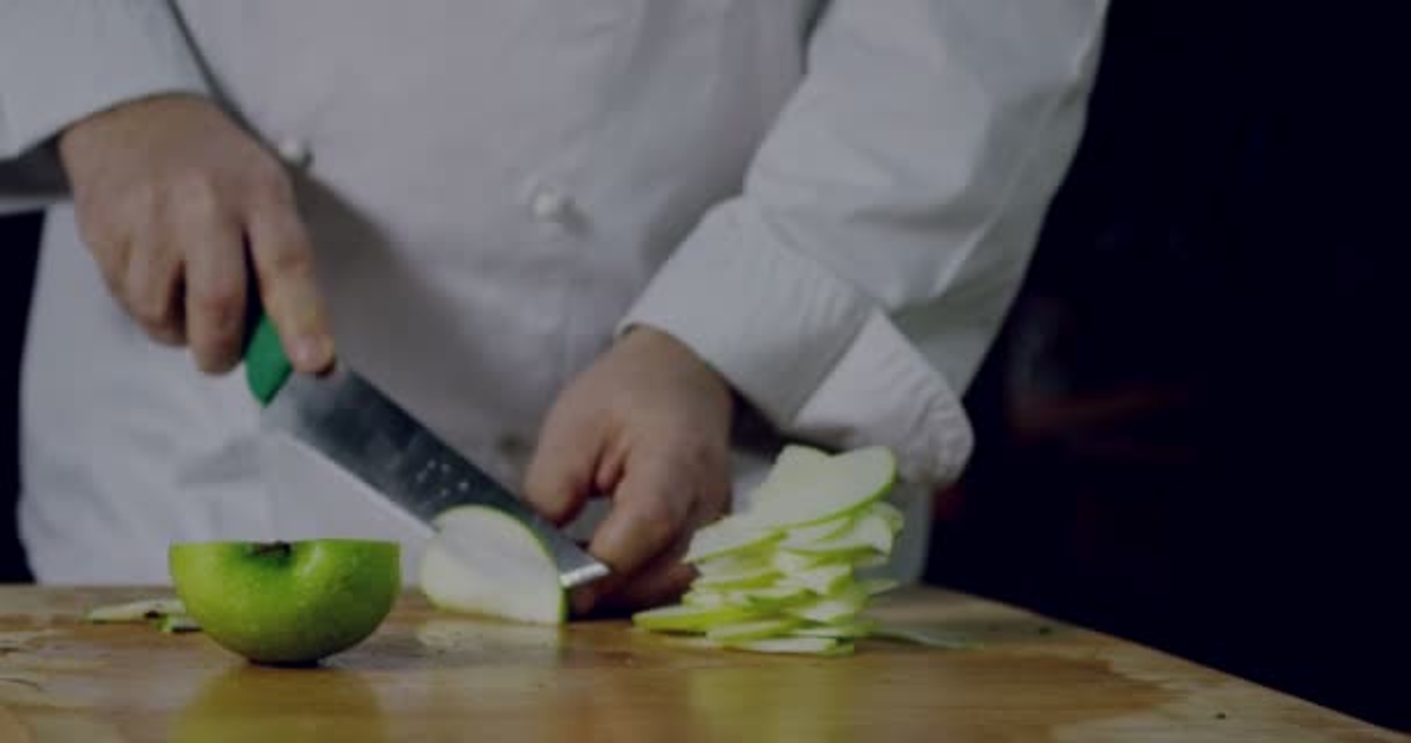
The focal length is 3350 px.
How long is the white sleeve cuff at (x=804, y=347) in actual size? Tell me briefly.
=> I make the white sleeve cuff at (x=804, y=347) about 0.15 m.
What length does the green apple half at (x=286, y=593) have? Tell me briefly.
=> It measures roughly 0.07 m.
